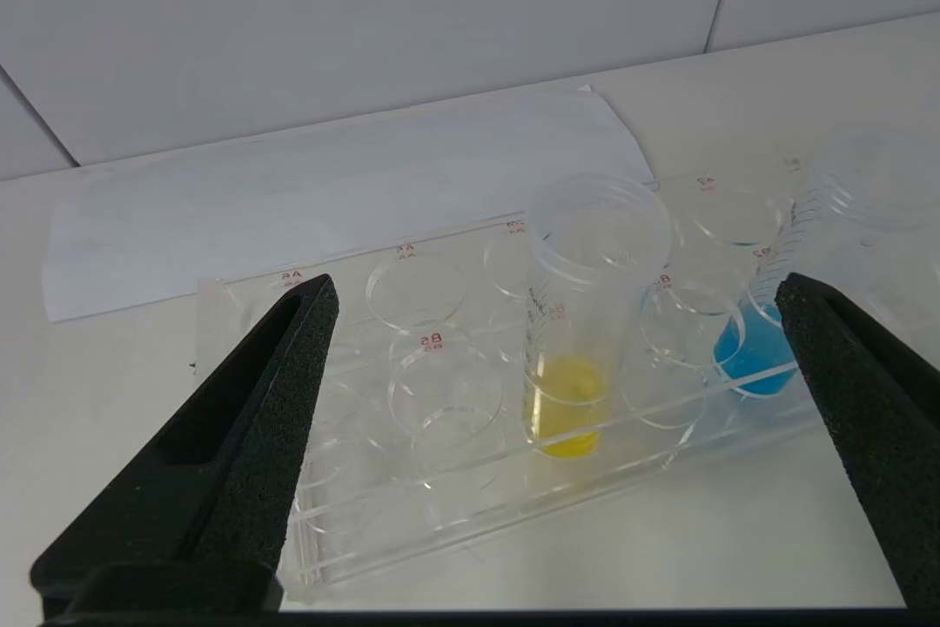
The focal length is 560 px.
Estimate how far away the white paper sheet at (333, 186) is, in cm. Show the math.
Actual size ≈ 30.5 cm
Edge pixels: (45, 257), (616, 117)
Apparent size = √((616 − 45)² + (257 − 117)²) = 588 px
Distance = focal length × actual size / apparent size = 560 × 30.5 / 588 = 29.0 cm
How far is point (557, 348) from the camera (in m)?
0.142
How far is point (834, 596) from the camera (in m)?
0.190
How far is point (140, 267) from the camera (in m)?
0.264
